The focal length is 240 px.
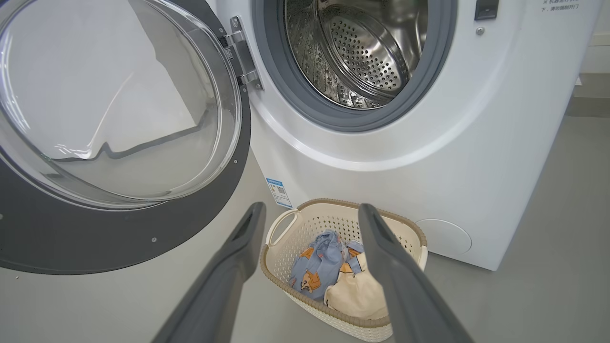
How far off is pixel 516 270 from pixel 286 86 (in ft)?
1.844

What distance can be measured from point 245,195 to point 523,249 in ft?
2.514

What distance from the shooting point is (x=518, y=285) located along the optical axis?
0.408 metres

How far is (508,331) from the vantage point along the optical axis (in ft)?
1.182

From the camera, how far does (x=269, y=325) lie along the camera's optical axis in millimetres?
465

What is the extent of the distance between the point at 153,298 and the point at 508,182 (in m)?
0.782

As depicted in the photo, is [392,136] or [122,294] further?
[122,294]

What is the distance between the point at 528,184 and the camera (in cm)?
29.7

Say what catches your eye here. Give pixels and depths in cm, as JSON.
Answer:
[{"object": "basket", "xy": [333, 203], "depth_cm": 54.3}]

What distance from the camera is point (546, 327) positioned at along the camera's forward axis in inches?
13.68

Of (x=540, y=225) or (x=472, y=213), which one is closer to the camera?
(x=472, y=213)

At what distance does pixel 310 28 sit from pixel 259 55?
17.7cm

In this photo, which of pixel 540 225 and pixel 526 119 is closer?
pixel 526 119

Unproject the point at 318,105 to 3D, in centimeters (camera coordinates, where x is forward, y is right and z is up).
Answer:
(45.5, 2.7, 12.6)

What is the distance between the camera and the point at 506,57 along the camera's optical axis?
245 millimetres

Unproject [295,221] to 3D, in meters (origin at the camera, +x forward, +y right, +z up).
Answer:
(0.531, -0.021, -0.116)

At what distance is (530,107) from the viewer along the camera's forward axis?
9.94 inches

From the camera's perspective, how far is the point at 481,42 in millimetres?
256
